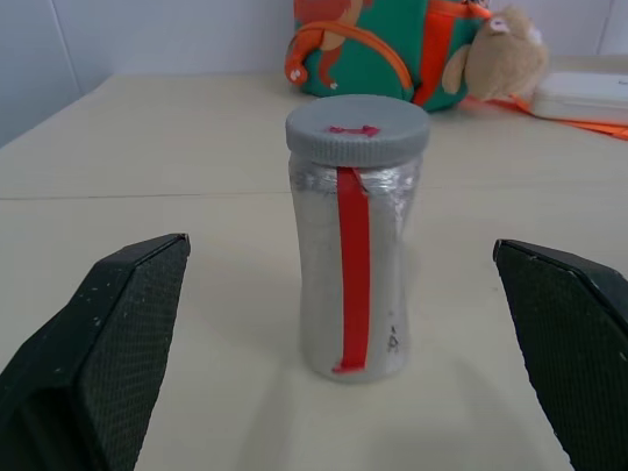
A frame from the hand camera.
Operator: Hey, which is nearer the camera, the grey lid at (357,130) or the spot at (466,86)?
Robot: The grey lid at (357,130)
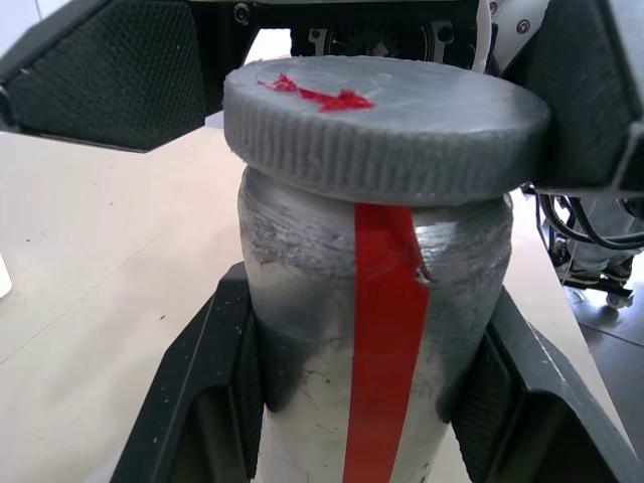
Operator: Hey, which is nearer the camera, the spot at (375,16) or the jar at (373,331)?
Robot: The jar at (373,331)
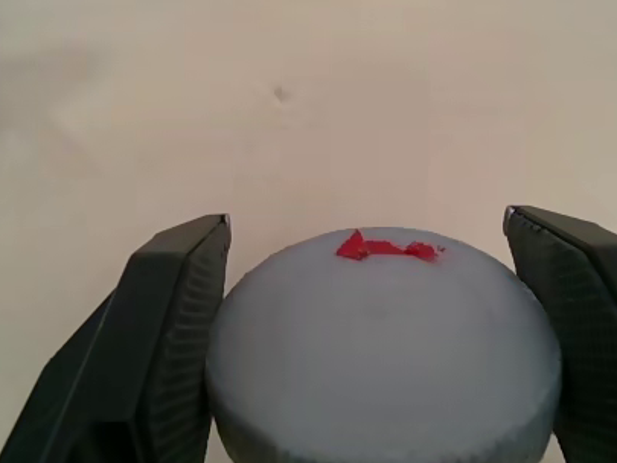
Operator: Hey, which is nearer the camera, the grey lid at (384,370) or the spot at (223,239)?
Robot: The grey lid at (384,370)
